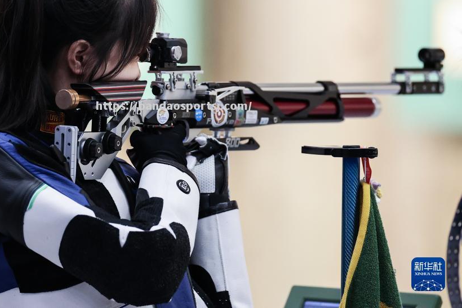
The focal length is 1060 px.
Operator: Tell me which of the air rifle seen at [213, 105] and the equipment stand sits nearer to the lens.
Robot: the equipment stand
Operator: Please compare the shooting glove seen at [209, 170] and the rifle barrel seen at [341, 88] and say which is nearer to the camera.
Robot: The shooting glove is in front.
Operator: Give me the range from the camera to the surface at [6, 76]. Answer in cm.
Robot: Approximately 159 cm.
